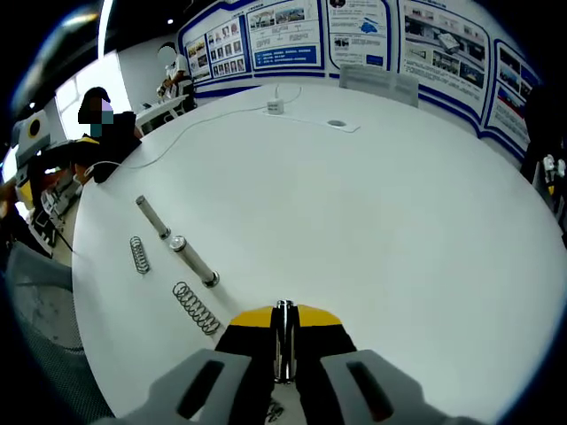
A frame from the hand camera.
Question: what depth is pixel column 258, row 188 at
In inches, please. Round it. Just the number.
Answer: 9

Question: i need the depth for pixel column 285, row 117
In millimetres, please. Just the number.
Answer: 410

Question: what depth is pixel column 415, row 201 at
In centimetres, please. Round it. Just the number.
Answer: 19

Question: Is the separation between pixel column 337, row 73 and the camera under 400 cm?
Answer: yes

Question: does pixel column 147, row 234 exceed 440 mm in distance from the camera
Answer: no

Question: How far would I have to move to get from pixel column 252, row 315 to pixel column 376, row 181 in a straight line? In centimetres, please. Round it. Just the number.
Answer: 21

